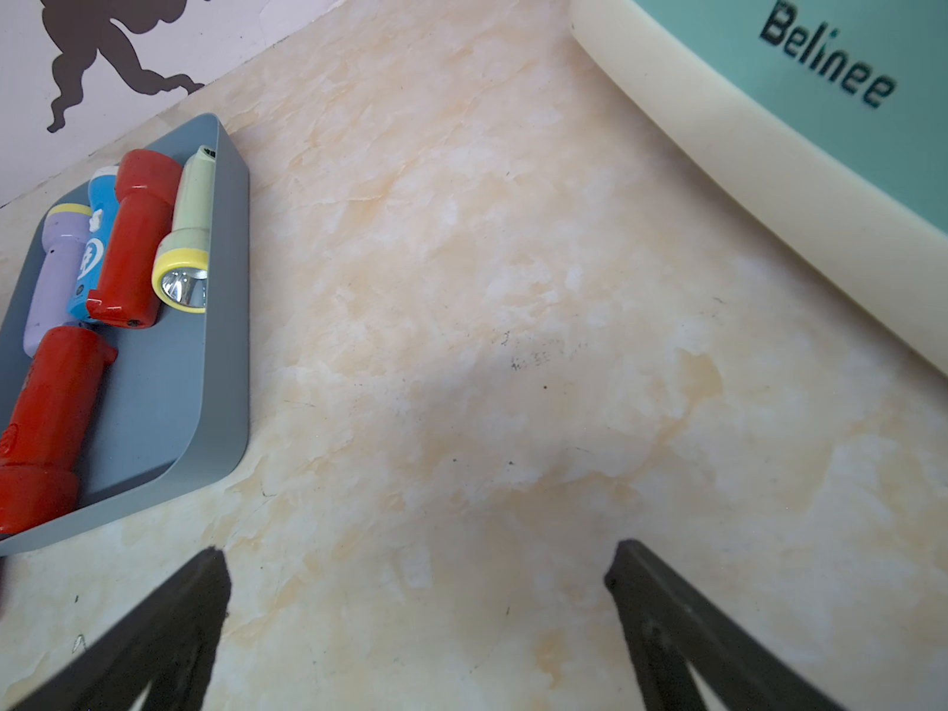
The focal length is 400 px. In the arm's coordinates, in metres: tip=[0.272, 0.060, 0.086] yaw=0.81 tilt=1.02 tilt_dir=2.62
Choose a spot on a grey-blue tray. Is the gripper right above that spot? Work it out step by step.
Grey-blue tray: pixel (168, 435)
Spot straight below the gripper: (495, 579)
Offset right in the image ≈ -0.195 m
Offset up in the image ≈ 0.071 m
Image right, in the arm's axes = (cos(yaw), sin(yaw)) = (cos(0.81), sin(0.81)) = (0.689, 0.724)
Image up, in the arm's axes = (-sin(yaw), cos(yaw)) = (-0.724, 0.689)
Move = offset right × image right + offset up × image up = -0.195 × (0.689, 0.724) + 0.071 × (-0.724, 0.689) = (-0.186, -0.092) m
Goal = tip + move = (0.272, 0.060) + (-0.186, -0.092) = (0.086, -0.032) m
Distance to move = √((-0.186)² + (-0.092)²) = 0.208 m
Lined up (within 0.02 m)? 0.208 ≥ 0.02, so no
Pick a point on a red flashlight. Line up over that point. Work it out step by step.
Red flashlight: pixel (121, 302)
Spot straight below the gripper: (495, 579)
Offset right in the image ≈ -0.233 m
Offset up in the image ≈ 0.150 m
Image right, in the arm's axes = (cos(yaw), sin(yaw)) = (cos(0.81), sin(0.81)) = (0.689, 0.724)
Image up, in the arm's axes = (-sin(yaw), cos(yaw)) = (-0.724, 0.689)
Move = offset right × image right + offset up × image up = -0.233 × (0.689, 0.724) + 0.150 × (-0.724, 0.689) = (-0.269, -0.065) m
Goal = tip + move = (0.272, 0.060) + (-0.269, -0.065) = (0.003, -0.005) m
Distance to move = √((-0.269)² + (-0.065)²) = 0.277 m
Lined up already (within 0.02 m)? 0.277 ≥ 0.02, so no
